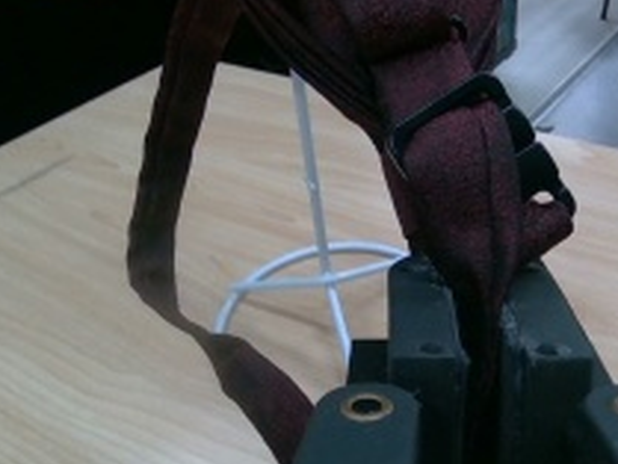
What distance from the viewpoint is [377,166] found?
48.9cm

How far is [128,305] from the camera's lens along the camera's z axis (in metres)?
0.405

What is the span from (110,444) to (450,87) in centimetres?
28.8

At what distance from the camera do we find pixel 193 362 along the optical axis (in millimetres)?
359

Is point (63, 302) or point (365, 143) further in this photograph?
point (365, 143)

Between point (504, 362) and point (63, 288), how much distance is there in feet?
1.285

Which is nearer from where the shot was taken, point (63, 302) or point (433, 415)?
point (433, 415)

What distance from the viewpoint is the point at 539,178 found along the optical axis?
9.3 centimetres

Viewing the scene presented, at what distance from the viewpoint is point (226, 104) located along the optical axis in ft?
2.029

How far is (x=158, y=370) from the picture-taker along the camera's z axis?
0.358 meters

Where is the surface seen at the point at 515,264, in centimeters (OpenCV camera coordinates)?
(3.0, 0.5, 8.9)

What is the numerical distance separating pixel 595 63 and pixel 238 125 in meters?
2.021

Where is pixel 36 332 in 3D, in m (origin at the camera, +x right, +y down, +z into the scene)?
(-0.155, 0.059, 0.400)

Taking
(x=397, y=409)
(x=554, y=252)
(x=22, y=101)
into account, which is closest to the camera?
(x=397, y=409)

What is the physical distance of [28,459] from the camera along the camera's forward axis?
326mm

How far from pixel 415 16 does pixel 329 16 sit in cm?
1.3

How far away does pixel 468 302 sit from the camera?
9.0cm
